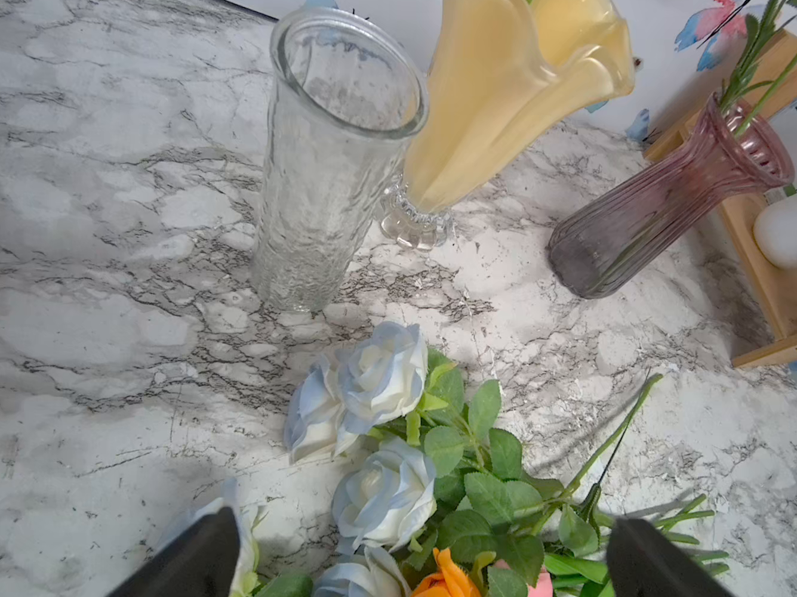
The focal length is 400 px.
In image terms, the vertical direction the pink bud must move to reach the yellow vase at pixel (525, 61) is up.
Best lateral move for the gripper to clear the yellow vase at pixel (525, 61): left.
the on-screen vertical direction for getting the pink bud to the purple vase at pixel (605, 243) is up
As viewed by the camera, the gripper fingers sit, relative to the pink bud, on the left.
